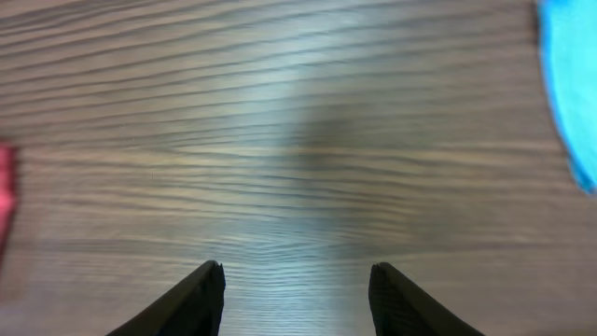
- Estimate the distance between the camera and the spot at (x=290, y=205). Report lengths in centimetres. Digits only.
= 21.6
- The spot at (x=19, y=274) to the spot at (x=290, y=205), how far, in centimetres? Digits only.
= 23.4
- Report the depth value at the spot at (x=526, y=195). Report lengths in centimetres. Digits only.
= 20.2
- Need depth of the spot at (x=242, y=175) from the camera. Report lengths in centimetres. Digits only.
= 21.2
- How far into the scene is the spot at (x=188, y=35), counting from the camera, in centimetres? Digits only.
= 19.1
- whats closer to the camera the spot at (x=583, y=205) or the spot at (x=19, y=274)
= spot at (x=583, y=205)
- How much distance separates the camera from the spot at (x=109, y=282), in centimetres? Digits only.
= 24.3
